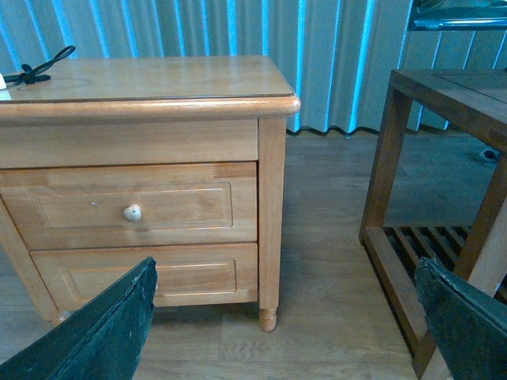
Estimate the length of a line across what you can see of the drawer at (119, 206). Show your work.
True size ≈ 36.9 cm
Edges: (8, 210), (255, 202)
Size in pixels = sqrt((255 - 8)^2 + (210 - 202)^2) = 247 px
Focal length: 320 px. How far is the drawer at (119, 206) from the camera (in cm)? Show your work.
Distance from the camera = focal length * true size / size in pixels = 320 * 36.9 / 247 = 47.8 cm
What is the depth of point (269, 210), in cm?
49.0
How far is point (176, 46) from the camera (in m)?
1.42
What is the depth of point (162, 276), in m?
0.55
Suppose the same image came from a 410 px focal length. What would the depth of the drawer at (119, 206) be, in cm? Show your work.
Distance from the camera = focal length * true size / size in pixels = 410 * 36.9 / 247 = 61.3 cm
